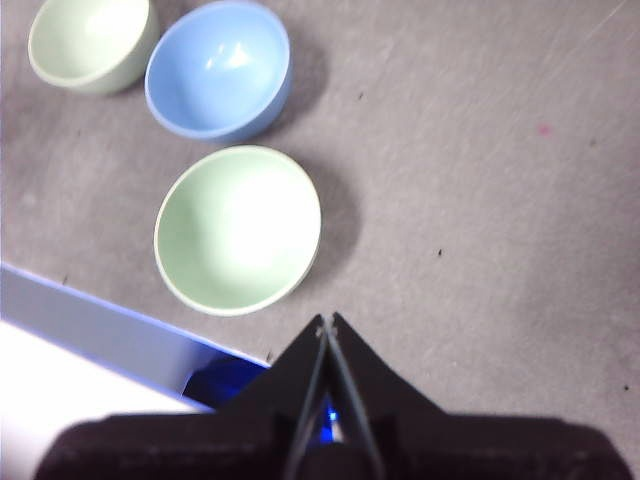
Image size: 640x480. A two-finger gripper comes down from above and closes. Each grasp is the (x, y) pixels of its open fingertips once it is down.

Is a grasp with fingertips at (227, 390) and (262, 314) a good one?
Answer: No

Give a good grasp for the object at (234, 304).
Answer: [[191, 315], [235, 252]]

